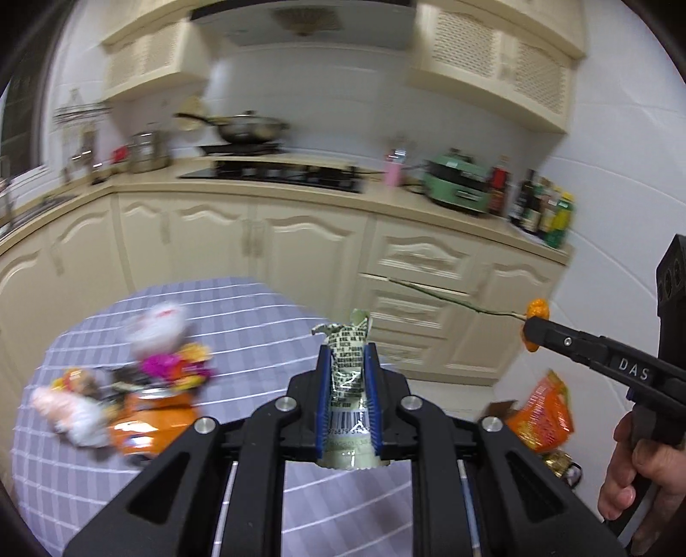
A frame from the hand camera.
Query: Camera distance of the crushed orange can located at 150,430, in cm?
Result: ~15.7cm
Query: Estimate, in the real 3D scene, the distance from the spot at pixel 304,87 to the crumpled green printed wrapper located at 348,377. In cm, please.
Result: ~141.1cm
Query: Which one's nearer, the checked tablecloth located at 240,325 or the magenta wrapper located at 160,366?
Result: The magenta wrapper
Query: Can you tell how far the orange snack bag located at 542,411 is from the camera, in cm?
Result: ~68.2cm
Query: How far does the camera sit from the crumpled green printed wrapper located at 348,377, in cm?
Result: ~11.0cm
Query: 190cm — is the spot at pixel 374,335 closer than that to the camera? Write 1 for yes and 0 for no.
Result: 1
